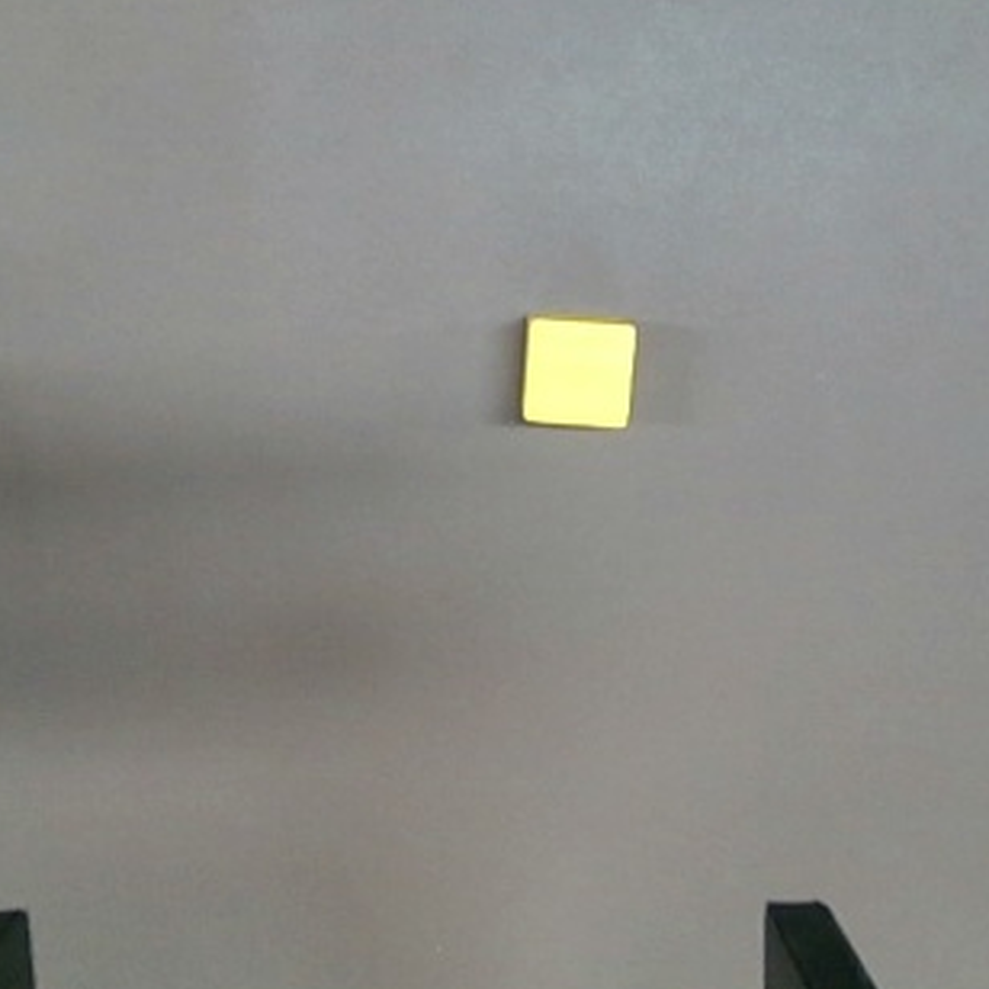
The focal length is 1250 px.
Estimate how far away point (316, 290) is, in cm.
63.0
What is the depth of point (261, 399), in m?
0.640
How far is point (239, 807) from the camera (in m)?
0.683
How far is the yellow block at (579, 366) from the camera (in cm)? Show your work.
Physical span ~ 5.2 cm
Edges: (576, 427), (582, 318)
Apparent span = sqrt((582 - 576)**2 + (427 - 318)**2) = 109 px
Depth = focal length * physical span / apparent span = 1250 * 5.2 / 109 = 59.6 cm
